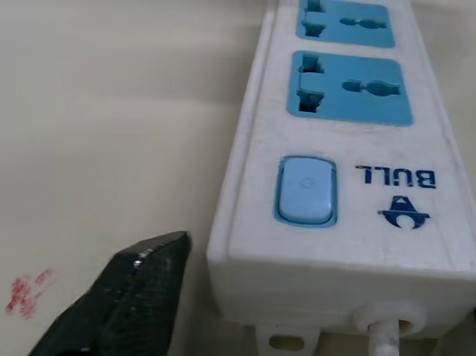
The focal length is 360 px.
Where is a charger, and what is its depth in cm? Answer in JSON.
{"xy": [347, 230], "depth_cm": 7.0}
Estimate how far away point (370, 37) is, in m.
0.12
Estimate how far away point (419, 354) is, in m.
0.09
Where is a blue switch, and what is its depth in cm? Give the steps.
Position in the image: (307, 178)
Endpoints: (276, 189), (336, 194)
Size in pixels = sqrt((336 - 276)^2 + (194 - 189)^2) = 60 px
Actual size ≈ 1.3 cm
Distance from the camera = focal length * actual size / size in pixels = 360 * 1.3 / 60 = 7.8 cm
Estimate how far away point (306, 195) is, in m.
0.07
